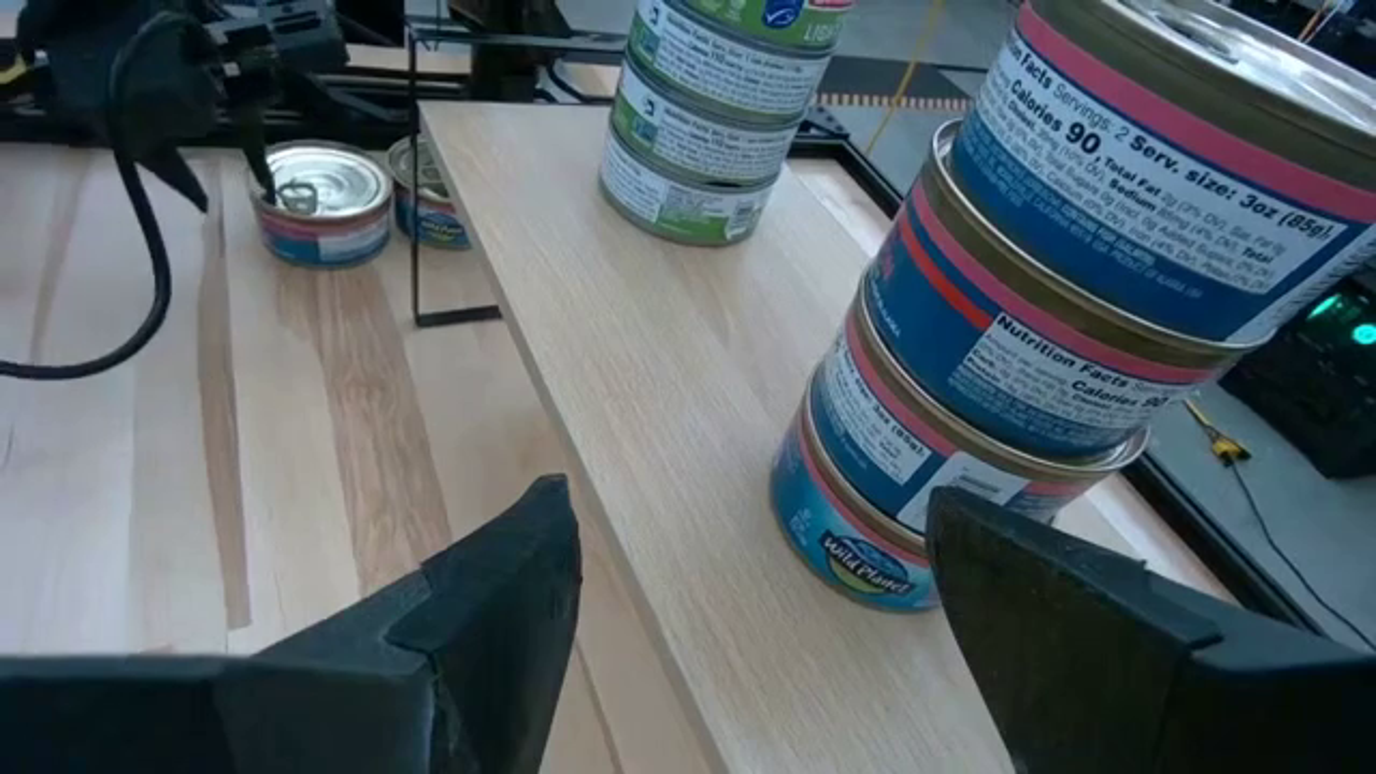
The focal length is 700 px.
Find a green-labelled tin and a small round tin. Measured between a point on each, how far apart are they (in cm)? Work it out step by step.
Green-labelled tin: pixel (695, 213), depth ≈ 31.5 cm
Small round tin: pixel (327, 228), depth ≈ 43.4 cm
Offset in the image plane ≈ 23.1 cm
Depth offset = 43.4 − 31.5 = 11.9 cm
Straight-line distance = √(offset in the image plane² + depth offset²) = √(23.1² + 11.9²) = 26.0 cm
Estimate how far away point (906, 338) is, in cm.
16.6
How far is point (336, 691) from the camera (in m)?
0.044
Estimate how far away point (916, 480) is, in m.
0.178
